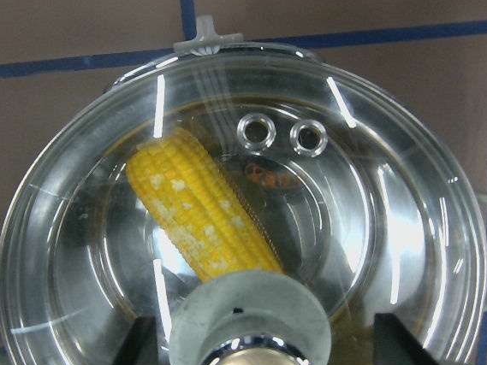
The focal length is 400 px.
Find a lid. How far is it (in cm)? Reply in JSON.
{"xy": [250, 156], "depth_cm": 26.2}
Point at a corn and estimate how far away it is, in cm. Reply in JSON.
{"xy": [174, 175], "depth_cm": 21.8}
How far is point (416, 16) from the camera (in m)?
0.293
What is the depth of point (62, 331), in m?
0.209
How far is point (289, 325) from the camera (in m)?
0.154
